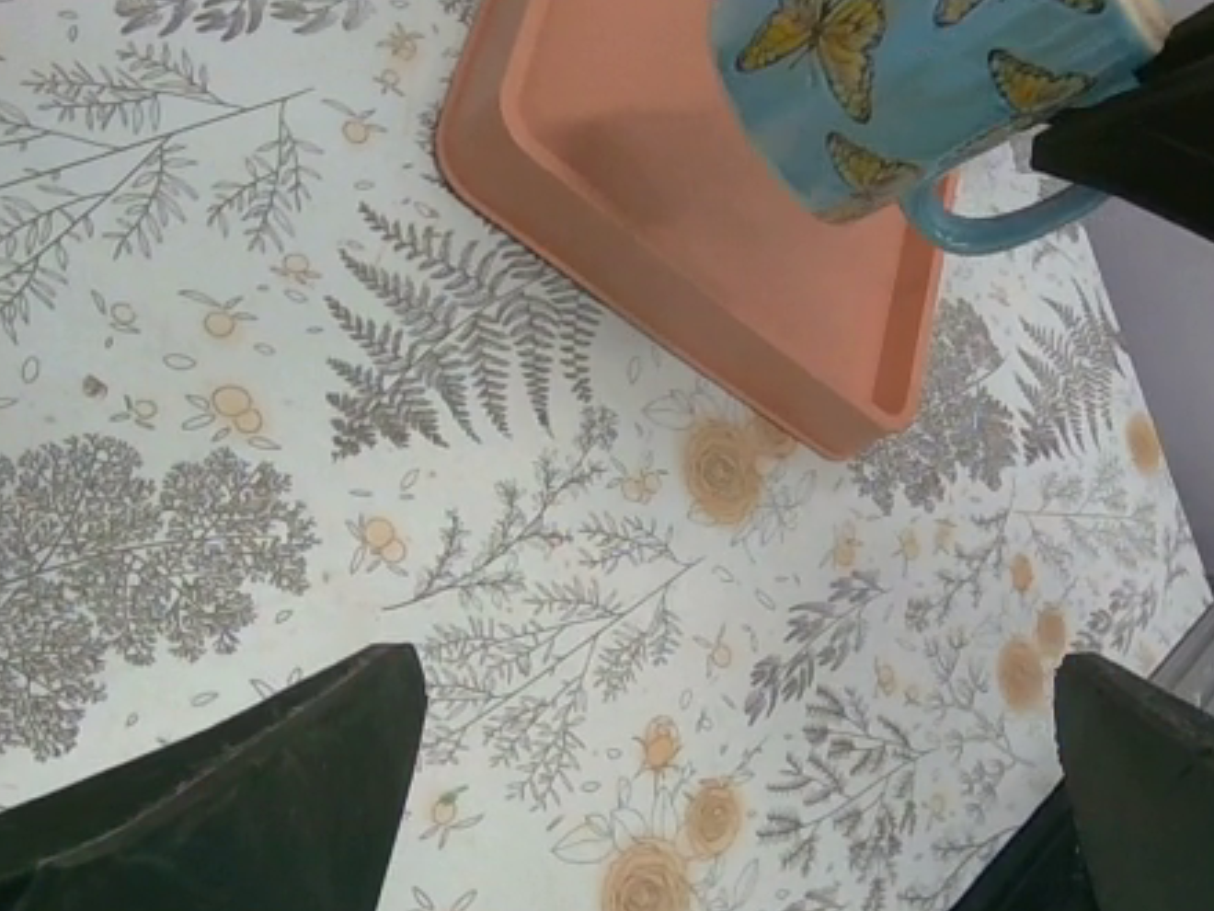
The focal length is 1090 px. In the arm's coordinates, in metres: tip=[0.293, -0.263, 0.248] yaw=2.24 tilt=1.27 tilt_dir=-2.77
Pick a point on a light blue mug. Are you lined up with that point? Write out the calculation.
Light blue mug: pixel (942, 9)
Going straight down, the gripper lands at: (211, 757)
Error right in the image ≈ 0.100 m
Error up in the image ≈ 0.191 m
Image right, in the arm's axes = (cos(yaw), sin(yaw)) = (cos(2.24), sin(2.24)) = (-0.620, 0.784)
Image up, in the arm's axes = (-sin(yaw), cos(yaw)) = (-0.784, -0.620)
Move = error right × image right + error up × image up = 0.100 × (-0.620, 0.784) + 0.191 × (-0.784, -0.620) = (-0.212, -0.040) m
Target = tip + move = (0.293, -0.263) + (-0.212, -0.040) = (0.081, -0.303) m
Distance to move = √((-0.212)² + (-0.040)²) = 0.216 m
Lined up (within 0.02 m)? 0.216 ≥ 0.02, so no
